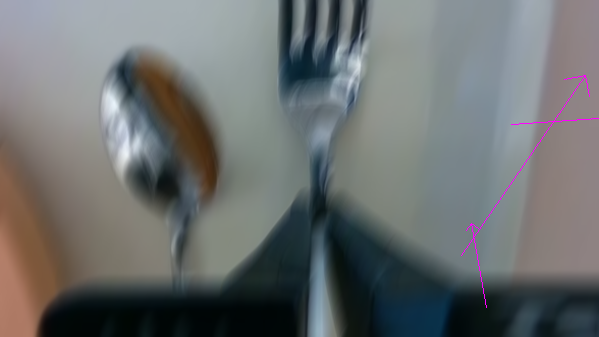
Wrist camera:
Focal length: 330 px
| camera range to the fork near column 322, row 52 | 4.4 in |
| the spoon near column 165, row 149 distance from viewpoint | 4.3 in |
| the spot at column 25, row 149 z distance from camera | 5.4 in |
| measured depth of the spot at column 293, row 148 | 5.1 in |
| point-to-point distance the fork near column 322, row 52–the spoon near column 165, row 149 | 2.4 in |
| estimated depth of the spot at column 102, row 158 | 5.4 in |
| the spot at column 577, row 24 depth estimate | 4.6 in |
